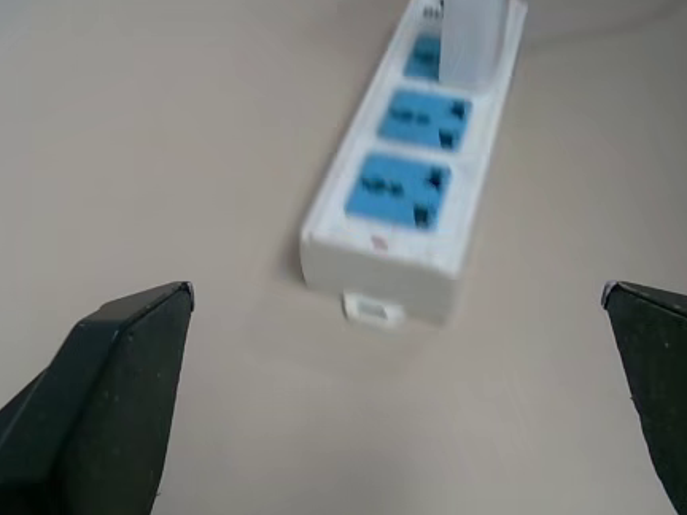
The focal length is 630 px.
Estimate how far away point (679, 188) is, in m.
0.263
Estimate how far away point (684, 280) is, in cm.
23.4
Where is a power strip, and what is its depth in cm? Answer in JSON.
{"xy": [392, 215], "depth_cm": 22.1}
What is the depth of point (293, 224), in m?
0.257
